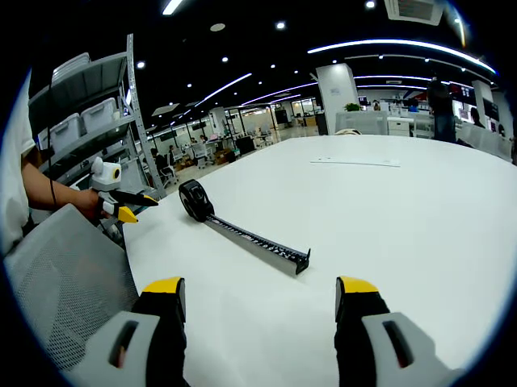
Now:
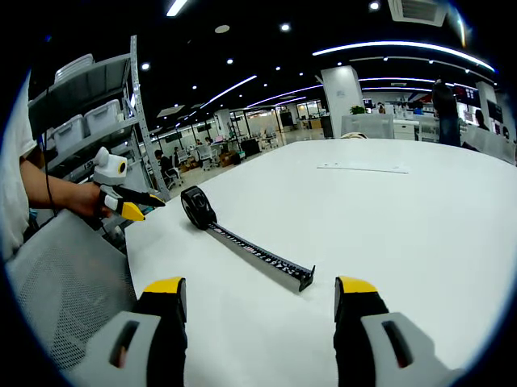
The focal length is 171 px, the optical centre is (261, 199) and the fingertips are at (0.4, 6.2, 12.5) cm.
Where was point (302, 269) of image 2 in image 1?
[298, 253]
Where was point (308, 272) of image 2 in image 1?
[304, 255]
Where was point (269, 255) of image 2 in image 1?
[266, 241]
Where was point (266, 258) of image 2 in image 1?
[264, 244]
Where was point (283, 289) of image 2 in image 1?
[280, 274]
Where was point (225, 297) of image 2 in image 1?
[225, 296]
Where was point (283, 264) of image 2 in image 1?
[280, 250]
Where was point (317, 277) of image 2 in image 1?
[313, 262]
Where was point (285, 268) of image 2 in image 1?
[282, 253]
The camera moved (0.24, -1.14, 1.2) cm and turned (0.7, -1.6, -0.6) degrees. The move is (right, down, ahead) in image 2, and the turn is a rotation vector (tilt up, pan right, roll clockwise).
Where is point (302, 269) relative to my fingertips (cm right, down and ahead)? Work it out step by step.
Same point in image 1: (298, 253)
Lens distortion: too large to triangulate
Depth by eye ≈ 17.6 cm
Right of the camera ≈ 4.6 cm
Down from the camera ≈ 7.8 cm
Offset = (right, down, depth) - fingertips = (4.6, 7.8, 17.6) - (0.4, 6.2, 12.5) = (4.2, 1.6, 5.1) cm
Between the fingers? no
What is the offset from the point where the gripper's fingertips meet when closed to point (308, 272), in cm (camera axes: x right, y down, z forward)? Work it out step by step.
Same point in image 1: (304, 255)
Lens distortion: too large to triangulate
Depth by eye ≈ 16.9 cm
Right of the camera ≈ 5.2 cm
Down from the camera ≈ 7.9 cm
Offset = (right, down, depth) - fingertips = (5.2, 7.9, 16.9) - (0.4, 6.2, 12.5) = (4.8, 1.7, 4.4) cm
Between the fingers? no
